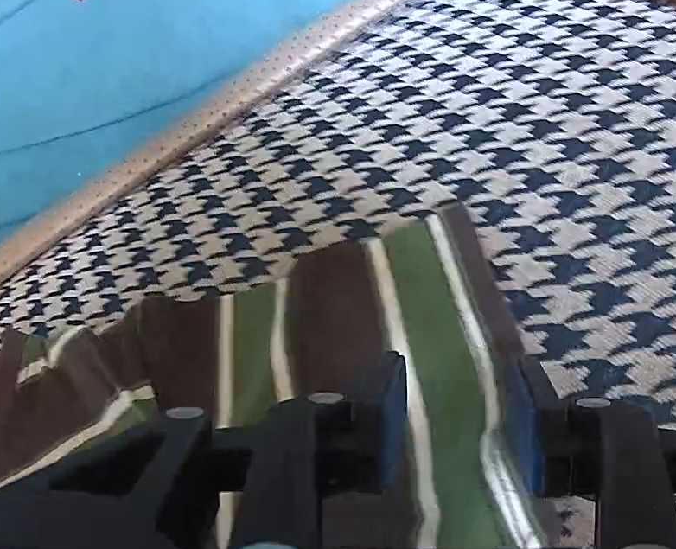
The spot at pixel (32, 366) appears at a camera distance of 0.306m.
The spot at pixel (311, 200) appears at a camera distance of 0.323m.
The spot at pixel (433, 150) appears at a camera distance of 0.312m.
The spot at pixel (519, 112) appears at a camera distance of 0.305m.
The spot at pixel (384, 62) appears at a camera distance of 0.386m.
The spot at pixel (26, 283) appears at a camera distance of 0.378m.
